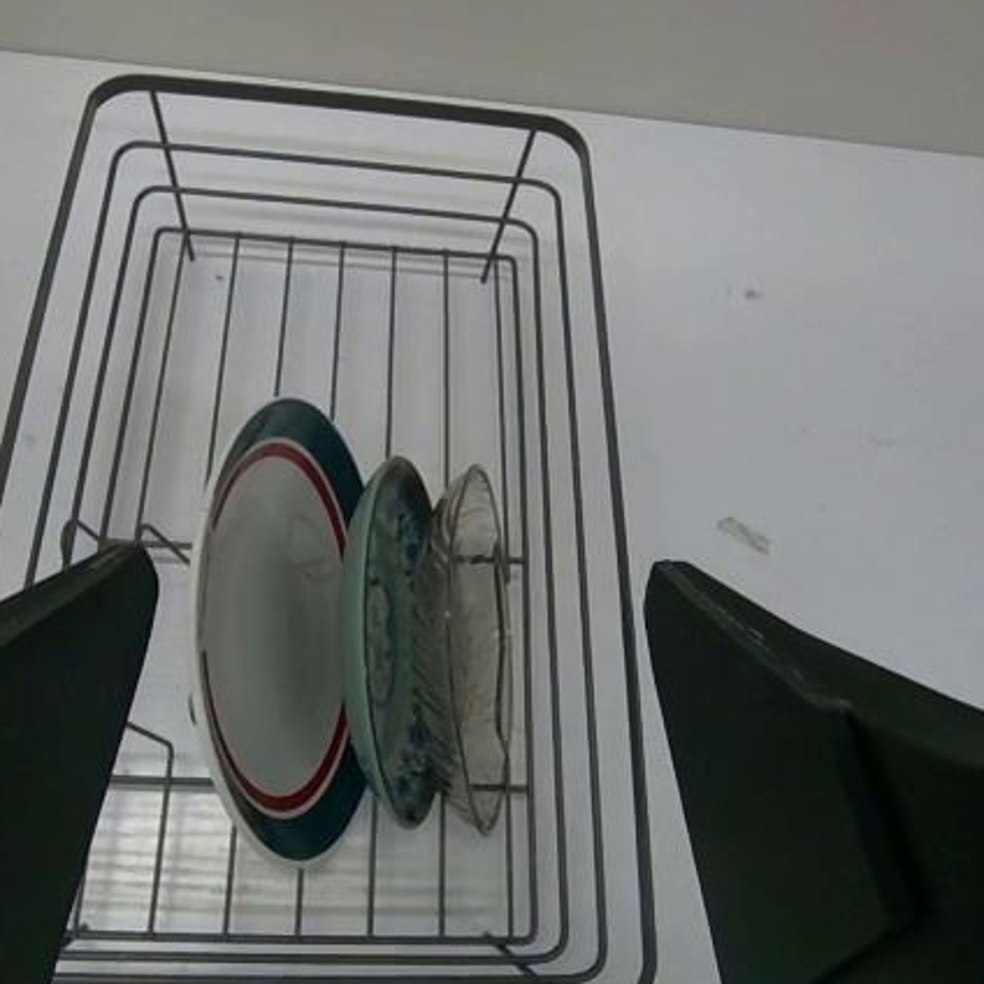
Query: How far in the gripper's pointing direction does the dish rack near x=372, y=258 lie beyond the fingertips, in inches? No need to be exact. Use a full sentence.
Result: Looking down the gripper's axis, the fingertips are behind the dish rack near x=372, y=258 by 14 in.
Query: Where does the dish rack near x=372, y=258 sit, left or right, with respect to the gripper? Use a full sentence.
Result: Compared with the jaws, the dish rack near x=372, y=258 is off to the left.
